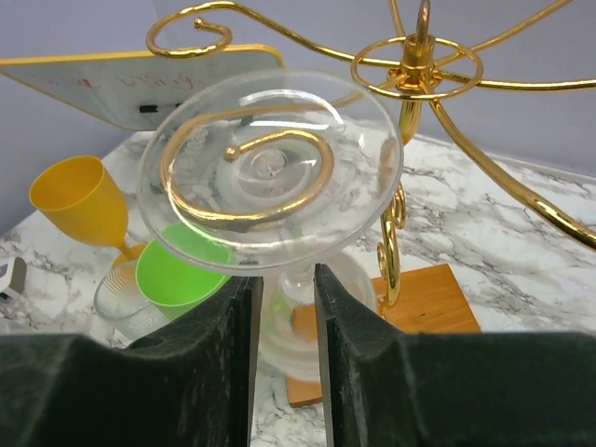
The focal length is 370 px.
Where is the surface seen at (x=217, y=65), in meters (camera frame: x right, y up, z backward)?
(-0.095, 0.182, -0.412)

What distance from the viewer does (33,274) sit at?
1.734ft

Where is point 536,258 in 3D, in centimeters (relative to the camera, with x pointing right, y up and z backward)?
(29.5, -4.0, -45.1)

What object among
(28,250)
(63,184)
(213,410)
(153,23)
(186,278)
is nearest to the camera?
(213,410)

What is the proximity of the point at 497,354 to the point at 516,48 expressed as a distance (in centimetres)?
55.7

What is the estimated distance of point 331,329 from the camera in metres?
0.08

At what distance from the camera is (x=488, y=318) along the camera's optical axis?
410 mm

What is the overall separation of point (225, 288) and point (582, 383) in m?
0.10

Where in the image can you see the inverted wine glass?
[270, 168]

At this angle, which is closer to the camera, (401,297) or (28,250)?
(401,297)

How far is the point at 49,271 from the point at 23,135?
254mm

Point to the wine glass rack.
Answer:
[391,256]

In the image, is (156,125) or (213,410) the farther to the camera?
(156,125)

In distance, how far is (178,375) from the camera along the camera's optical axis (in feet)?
0.17

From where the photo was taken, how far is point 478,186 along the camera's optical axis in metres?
0.54

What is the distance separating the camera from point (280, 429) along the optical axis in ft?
1.19

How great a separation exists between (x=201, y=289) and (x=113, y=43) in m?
0.59

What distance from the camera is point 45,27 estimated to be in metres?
0.59

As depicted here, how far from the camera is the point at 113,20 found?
674mm
